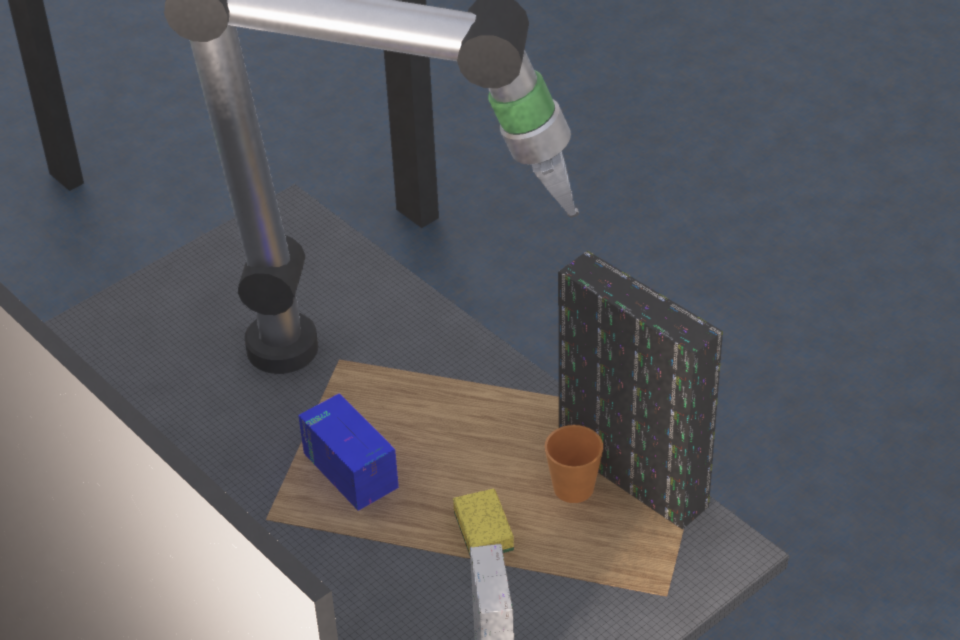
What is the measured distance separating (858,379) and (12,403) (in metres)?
2.090

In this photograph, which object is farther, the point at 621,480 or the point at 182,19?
the point at 621,480

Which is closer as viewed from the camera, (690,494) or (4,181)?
(690,494)

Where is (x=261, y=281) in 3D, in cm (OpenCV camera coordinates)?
(-29.3, -5.2, 253.1)

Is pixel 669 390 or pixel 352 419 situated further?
pixel 352 419

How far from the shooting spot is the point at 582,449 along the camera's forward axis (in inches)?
96.76

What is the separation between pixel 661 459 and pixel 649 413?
7.1cm

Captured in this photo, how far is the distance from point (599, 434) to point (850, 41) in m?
2.458

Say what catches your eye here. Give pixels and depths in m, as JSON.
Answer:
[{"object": "sponge", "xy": [483, 520], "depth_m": 2.397}, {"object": "cup", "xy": [573, 461], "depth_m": 2.473}]

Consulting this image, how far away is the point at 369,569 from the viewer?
7.816 feet

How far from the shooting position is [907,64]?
4.546 meters

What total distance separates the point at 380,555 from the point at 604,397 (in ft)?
1.144

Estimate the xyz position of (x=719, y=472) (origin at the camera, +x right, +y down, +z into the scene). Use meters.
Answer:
(0.458, 0.292, 3.607)

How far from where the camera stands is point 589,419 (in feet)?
7.983

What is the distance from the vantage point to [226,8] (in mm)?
2238

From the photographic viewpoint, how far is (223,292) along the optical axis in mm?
2771

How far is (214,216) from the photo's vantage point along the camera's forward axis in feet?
13.810

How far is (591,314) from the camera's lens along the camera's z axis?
2.305 meters
